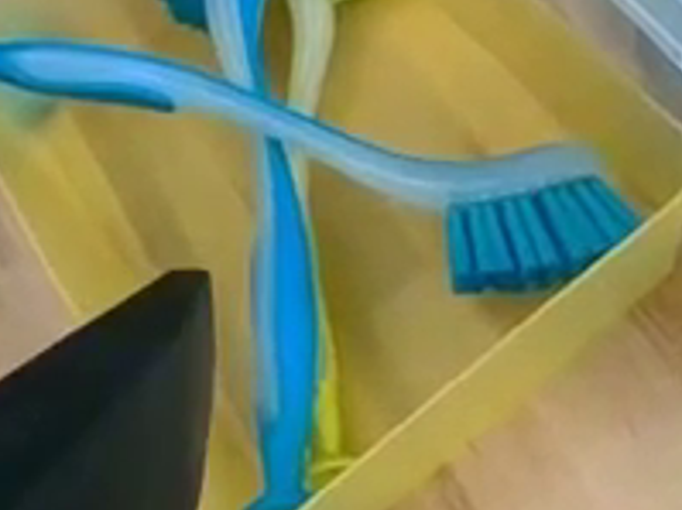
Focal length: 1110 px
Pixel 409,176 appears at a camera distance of 15.0 inches.
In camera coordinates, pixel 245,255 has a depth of 17.3 inches.
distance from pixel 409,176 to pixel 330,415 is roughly 3.3 inches
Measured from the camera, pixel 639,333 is 14.8 inches away.
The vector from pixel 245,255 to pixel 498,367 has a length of 5.4 inches.
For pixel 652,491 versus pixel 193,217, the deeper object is pixel 193,217.
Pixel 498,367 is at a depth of 13.2 inches.
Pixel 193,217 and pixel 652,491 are 8.0 inches apart.
